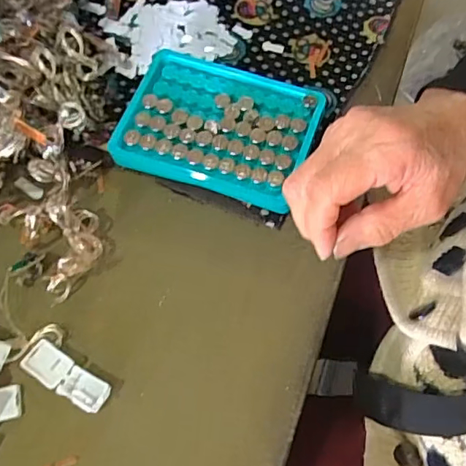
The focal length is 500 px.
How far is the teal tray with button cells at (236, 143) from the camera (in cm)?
36.4
